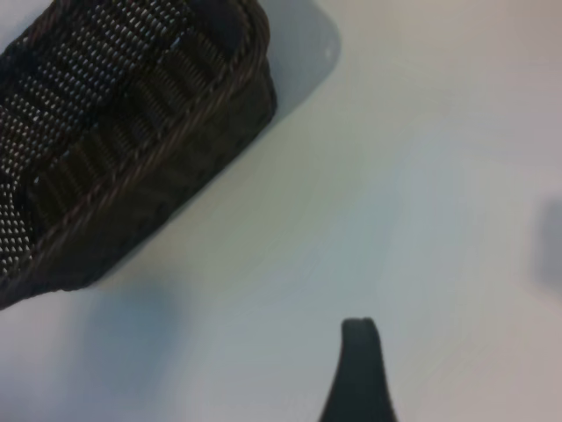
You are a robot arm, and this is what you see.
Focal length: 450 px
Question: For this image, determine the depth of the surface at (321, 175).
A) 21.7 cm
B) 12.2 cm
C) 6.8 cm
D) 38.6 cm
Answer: D

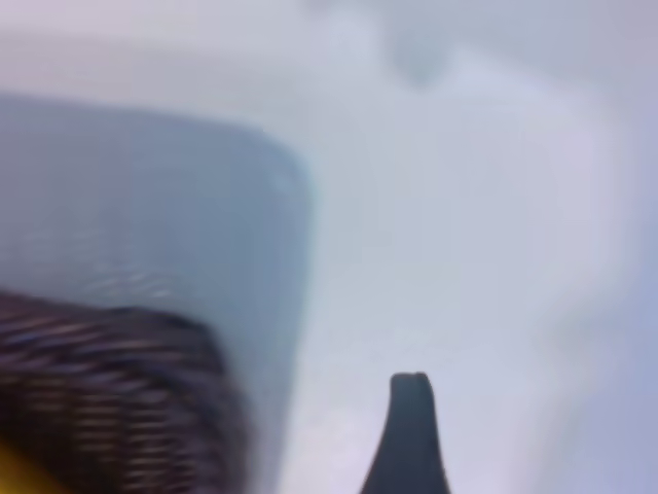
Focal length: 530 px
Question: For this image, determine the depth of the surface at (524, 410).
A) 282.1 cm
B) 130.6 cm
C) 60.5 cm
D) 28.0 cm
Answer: D

